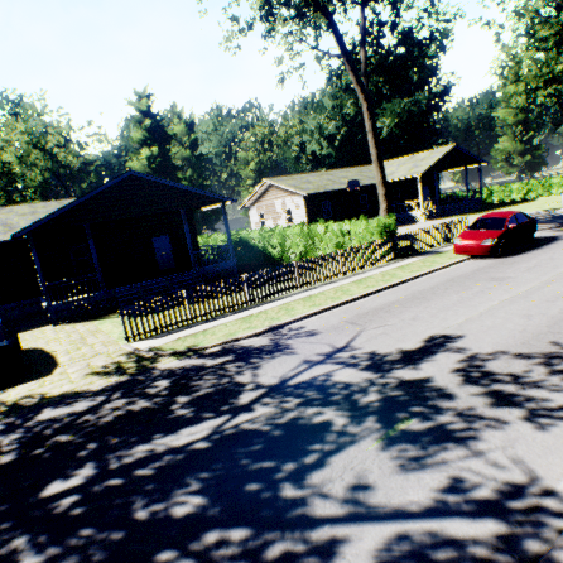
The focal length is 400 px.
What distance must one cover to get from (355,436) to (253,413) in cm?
205

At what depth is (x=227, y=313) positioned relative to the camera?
15.1 metres

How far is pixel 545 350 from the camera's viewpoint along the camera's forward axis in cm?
797

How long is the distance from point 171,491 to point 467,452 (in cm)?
407

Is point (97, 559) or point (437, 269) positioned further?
point (437, 269)

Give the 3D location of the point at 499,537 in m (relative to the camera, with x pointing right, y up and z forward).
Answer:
(2.19, -2.58, 4.04)

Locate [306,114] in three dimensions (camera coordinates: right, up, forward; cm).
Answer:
(435, 3001, 7371)

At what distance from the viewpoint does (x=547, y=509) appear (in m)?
4.29

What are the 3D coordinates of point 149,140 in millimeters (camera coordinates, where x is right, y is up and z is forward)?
(-20081, 21298, 61518)

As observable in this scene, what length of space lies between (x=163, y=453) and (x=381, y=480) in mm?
3510

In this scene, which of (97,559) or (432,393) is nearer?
(97,559)

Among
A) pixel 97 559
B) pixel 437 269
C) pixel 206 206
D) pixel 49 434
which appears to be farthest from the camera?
pixel 206 206

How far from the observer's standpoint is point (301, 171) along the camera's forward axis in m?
66.8

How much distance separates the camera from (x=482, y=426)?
5.90 metres

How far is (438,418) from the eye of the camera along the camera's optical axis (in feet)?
20.5

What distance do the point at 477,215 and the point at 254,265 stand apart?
21.6 m

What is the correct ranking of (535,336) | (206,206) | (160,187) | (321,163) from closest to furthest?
(535,336) → (160,187) → (206,206) → (321,163)

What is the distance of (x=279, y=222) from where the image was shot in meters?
41.3

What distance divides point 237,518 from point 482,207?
43.8 meters

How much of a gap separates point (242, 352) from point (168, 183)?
13.5 metres

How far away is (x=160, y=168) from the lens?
62.1 meters

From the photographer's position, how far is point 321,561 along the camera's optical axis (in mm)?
4073

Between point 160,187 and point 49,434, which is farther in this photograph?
point 160,187
